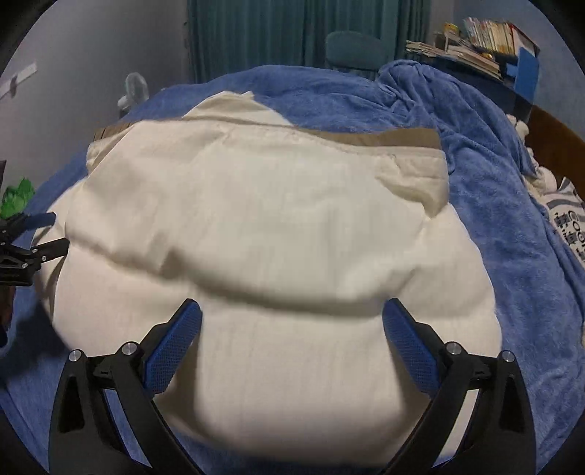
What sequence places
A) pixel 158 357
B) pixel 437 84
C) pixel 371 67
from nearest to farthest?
pixel 158 357 < pixel 437 84 < pixel 371 67

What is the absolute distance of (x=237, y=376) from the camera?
3.55 inches

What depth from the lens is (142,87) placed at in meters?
1.19

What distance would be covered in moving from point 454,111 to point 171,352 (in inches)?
28.86

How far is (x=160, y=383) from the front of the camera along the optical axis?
0.193 feet

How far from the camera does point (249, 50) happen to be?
5.145 feet

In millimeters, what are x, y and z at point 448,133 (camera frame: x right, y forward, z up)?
(385, 416, 262)

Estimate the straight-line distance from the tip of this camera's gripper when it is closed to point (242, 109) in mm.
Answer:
269

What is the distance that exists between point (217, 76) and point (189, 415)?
2551 millimetres

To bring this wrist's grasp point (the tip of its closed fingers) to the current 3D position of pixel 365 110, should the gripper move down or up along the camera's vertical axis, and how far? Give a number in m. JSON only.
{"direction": "up", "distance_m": 0.382}

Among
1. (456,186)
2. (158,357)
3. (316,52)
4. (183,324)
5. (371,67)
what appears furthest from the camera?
(316,52)

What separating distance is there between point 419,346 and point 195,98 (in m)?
0.88

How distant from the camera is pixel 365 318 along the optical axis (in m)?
0.11

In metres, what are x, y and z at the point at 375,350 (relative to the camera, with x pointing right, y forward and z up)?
(0.041, 0.097, -0.056)

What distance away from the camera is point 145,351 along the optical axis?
62mm

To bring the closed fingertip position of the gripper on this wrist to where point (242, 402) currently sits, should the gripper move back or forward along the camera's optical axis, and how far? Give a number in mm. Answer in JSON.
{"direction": "back", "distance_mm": 47}

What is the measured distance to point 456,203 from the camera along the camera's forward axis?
303 mm

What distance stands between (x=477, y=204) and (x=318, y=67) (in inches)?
78.52

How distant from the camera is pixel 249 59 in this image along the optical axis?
1.64m

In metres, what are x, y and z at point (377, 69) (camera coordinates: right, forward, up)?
(0.480, 0.960, 0.975)

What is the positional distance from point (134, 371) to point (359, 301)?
0.343 feet

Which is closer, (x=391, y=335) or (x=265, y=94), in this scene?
(x=391, y=335)

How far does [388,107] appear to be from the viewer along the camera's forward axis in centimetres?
56.6

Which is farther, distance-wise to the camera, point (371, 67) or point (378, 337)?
point (371, 67)

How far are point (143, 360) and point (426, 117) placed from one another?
696mm

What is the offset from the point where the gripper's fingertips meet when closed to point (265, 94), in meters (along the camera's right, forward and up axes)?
(-0.091, 0.477, 0.495)

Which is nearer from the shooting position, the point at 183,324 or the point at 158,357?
the point at 158,357
